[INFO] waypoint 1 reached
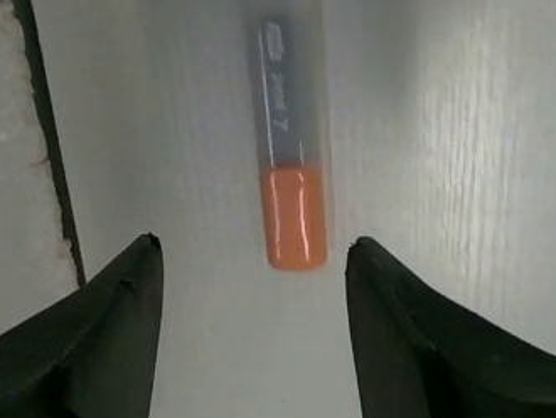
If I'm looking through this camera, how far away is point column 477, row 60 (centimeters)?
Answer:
23
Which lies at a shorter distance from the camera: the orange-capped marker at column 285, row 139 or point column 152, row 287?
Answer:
point column 152, row 287
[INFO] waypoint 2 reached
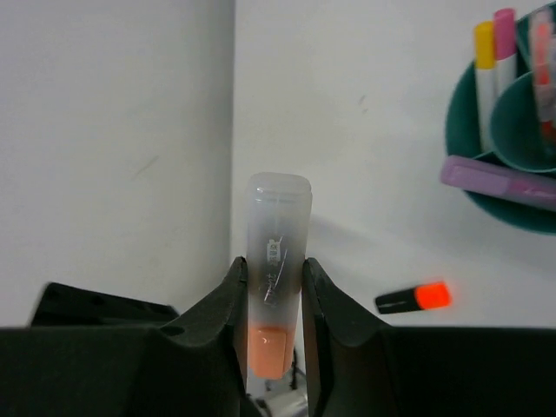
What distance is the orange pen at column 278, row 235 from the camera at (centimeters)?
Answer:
13
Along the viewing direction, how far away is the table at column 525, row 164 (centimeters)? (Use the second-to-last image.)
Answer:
24
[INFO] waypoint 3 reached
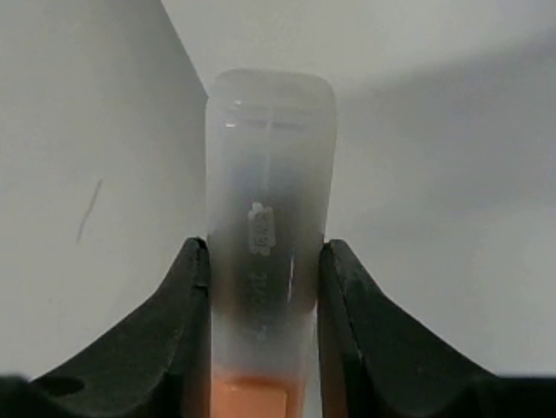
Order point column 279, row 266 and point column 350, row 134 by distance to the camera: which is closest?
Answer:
point column 279, row 266
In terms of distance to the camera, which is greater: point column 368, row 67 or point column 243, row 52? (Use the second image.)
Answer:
point column 243, row 52
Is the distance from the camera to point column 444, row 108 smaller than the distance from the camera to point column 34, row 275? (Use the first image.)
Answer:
yep
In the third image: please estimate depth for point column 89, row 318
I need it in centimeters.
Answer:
79
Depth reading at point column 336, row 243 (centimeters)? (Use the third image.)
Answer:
14
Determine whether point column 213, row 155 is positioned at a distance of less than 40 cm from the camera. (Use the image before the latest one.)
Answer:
nope
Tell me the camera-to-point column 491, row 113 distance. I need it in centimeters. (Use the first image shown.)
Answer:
24
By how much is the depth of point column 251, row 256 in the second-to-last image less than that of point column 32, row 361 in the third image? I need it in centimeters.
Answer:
62
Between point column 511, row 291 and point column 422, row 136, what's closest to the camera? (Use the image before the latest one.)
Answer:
point column 511, row 291
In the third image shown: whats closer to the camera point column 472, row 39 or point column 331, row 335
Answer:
point column 331, row 335
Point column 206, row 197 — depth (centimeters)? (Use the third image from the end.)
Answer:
27
